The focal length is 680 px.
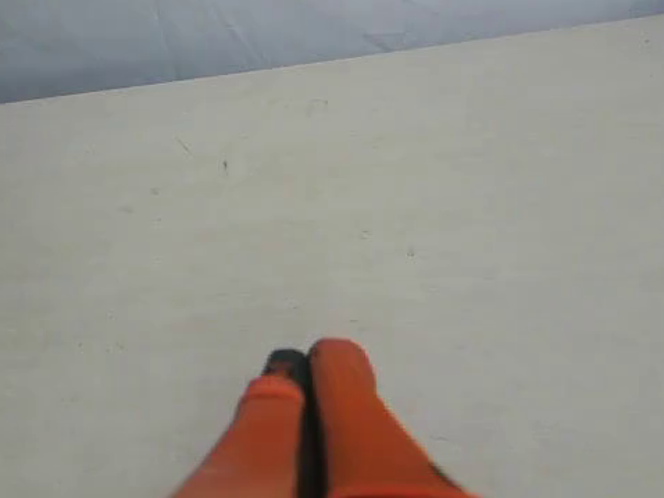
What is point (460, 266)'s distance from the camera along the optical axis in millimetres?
406

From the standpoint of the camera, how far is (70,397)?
0.358 m

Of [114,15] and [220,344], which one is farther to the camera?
[114,15]

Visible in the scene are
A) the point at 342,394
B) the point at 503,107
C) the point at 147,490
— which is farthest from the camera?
the point at 503,107

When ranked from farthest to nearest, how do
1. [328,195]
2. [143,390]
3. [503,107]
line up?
[503,107]
[328,195]
[143,390]

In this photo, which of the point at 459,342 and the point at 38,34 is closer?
the point at 459,342

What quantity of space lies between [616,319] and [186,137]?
1.188ft

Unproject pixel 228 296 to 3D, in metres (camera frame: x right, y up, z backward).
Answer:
(-0.061, -0.028, -0.405)

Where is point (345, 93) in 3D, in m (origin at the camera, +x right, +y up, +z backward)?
(0.012, 0.137, -0.600)

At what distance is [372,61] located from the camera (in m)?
0.647

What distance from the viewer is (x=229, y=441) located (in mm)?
86

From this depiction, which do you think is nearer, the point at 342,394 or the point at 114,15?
the point at 342,394

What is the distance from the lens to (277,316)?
38.8cm

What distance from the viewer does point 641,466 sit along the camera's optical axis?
0.981ft

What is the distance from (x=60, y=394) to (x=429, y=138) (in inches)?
12.47

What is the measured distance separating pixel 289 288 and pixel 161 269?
8.8 cm

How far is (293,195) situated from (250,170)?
0.173 feet

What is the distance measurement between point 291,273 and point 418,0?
368 millimetres

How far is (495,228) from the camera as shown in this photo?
0.431 meters

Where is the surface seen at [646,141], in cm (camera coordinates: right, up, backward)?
(22.0, 7.6, -49.1)

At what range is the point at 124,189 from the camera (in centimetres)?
51.2

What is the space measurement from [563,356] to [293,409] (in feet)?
0.925

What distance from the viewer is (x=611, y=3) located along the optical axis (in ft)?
2.200
